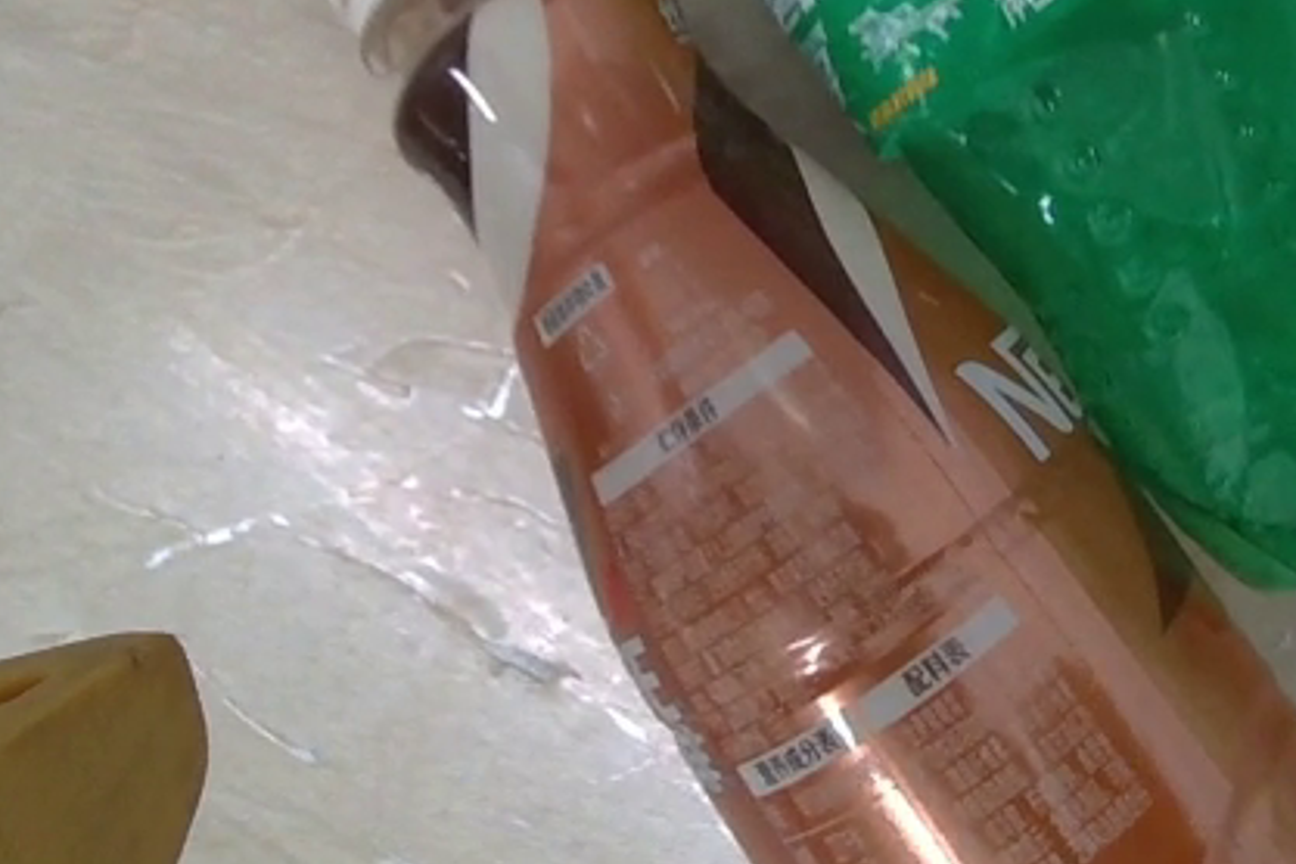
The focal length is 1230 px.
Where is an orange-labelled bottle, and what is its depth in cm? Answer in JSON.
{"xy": [999, 750], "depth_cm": 10.9}
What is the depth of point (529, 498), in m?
0.173
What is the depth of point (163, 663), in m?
0.090
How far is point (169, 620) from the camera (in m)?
0.181
